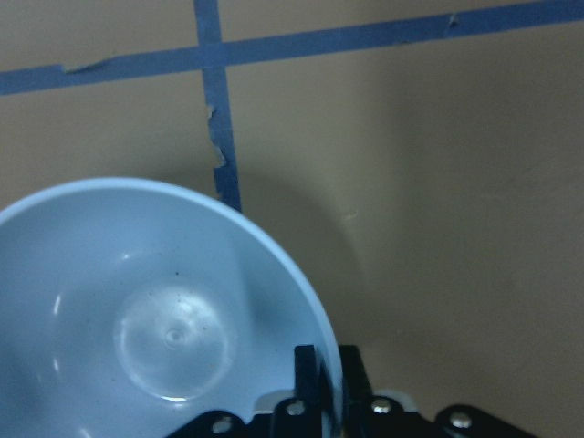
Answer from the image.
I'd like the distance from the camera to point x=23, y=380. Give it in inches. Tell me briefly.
Roughly 6.6in.
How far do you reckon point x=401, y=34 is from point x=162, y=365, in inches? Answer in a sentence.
My estimate is 6.9in.
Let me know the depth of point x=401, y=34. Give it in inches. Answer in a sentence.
The camera is 6.9in from point x=401, y=34.
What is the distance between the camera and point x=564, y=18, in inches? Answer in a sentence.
It's roughly 6.8in from the lens.
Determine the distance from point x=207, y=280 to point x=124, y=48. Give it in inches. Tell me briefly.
Best guess: 4.1in.
